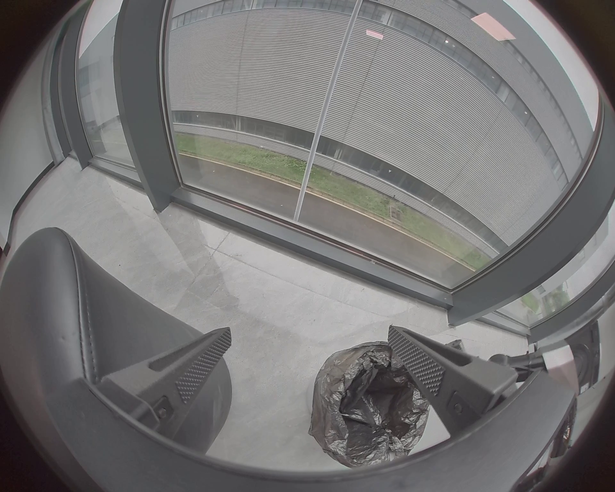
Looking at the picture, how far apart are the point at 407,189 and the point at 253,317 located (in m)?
0.59

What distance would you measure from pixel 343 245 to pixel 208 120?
26.08 inches

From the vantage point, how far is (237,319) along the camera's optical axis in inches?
17.83

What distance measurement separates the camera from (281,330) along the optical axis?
0.47 meters

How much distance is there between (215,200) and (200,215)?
0.304 feet

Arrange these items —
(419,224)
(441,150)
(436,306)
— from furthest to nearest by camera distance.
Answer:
(436,306)
(419,224)
(441,150)

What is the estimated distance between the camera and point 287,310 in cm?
50.5

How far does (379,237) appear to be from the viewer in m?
0.58

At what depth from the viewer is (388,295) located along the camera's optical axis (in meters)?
0.61

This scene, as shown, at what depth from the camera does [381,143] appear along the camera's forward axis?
0.35 metres

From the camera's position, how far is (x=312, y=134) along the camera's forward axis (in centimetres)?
38.9

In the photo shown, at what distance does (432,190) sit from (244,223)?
0.64 meters

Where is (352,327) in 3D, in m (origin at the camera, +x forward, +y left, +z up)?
(0.518, -0.150, -0.268)

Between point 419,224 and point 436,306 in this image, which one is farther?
point 436,306

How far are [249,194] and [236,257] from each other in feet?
0.80

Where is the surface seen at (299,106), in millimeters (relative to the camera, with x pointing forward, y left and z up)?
(341, 20, 356)

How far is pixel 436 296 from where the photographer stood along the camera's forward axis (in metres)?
0.61

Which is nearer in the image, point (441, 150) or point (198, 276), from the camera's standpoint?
point (441, 150)

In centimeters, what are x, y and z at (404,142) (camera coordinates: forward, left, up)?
(33.2, -24.0, 26.1)

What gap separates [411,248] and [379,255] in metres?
0.13

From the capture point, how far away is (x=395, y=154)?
364mm

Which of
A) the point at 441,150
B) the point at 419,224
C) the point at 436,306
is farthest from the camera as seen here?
the point at 436,306
